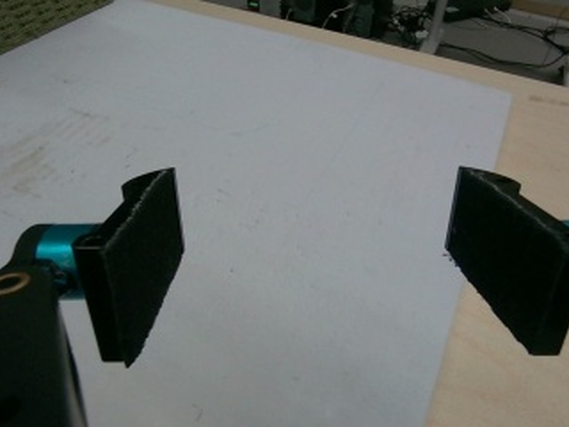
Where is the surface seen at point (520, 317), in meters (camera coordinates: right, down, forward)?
(0.052, 0.023, 0.085)

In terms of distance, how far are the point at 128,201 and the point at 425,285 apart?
212 mm

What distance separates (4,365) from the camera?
1.97 inches

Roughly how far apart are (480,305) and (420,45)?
1826mm

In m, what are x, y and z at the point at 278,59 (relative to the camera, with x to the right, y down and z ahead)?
(-0.007, -0.177, 0.443)

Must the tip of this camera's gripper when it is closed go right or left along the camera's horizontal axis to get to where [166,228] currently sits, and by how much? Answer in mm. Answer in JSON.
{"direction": "left", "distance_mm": 40}

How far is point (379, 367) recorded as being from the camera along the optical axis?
0.216 metres

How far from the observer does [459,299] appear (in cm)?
25.6

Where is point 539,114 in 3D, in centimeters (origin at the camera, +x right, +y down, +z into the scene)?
(27.1, -10.5, 40.7)

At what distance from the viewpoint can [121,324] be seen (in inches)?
3.03

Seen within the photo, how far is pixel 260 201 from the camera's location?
0.977 feet

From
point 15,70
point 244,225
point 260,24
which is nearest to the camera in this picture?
point 244,225

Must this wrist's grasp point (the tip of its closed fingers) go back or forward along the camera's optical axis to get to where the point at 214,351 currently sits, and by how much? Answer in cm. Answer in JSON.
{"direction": "forward", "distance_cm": 10.9}

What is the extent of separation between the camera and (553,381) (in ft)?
0.729

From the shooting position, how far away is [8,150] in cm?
33.4

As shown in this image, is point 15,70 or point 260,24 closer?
point 15,70

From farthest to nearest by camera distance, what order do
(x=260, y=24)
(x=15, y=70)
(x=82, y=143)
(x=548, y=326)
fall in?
(x=260, y=24)
(x=15, y=70)
(x=82, y=143)
(x=548, y=326)

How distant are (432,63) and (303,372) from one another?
0.404m

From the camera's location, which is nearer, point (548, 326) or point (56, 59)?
point (548, 326)

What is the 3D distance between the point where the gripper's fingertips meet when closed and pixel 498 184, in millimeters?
49

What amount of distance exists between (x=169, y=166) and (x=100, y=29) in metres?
0.296

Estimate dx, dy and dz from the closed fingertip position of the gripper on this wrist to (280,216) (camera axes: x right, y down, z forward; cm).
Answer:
(-1.2, -0.4, 17.6)

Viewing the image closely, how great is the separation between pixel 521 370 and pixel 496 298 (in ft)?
0.573

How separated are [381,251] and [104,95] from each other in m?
0.317

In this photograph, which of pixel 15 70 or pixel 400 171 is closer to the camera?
pixel 400 171

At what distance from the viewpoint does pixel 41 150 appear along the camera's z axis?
334 millimetres

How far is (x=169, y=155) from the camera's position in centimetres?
33.2
